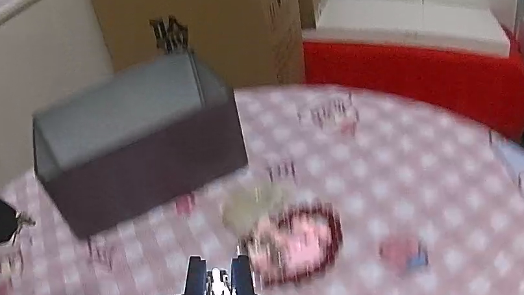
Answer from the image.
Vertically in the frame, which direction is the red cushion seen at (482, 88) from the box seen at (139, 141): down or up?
up
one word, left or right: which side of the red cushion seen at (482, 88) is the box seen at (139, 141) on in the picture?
left
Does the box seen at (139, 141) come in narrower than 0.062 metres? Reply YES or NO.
NO
